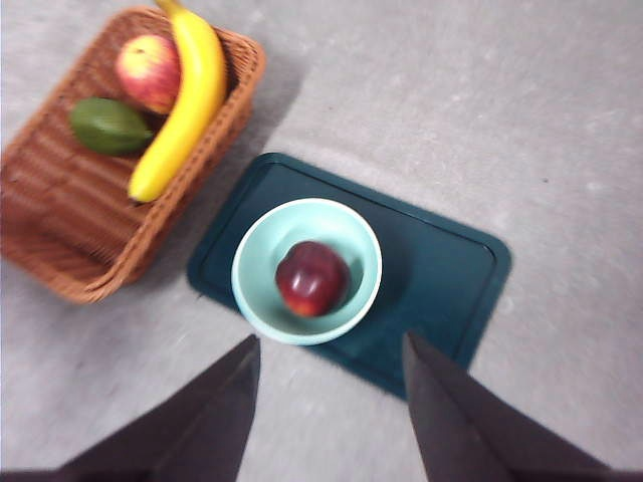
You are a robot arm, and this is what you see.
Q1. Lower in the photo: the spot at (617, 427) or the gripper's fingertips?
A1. the spot at (617, 427)

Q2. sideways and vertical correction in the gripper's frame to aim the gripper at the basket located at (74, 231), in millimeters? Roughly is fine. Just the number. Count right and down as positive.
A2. [-256, 86]

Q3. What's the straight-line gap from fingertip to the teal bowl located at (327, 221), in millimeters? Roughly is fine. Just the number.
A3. 279

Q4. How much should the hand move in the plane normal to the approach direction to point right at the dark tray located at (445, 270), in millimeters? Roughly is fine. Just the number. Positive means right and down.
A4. [102, 98]

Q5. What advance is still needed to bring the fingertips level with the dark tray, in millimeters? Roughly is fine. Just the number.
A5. 259

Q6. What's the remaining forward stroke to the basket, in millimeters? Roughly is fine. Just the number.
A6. 326

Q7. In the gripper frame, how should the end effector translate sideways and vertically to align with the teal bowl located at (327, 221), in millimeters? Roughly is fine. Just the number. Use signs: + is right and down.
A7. [-3, 57]

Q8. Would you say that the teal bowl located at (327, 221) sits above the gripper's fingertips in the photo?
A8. yes

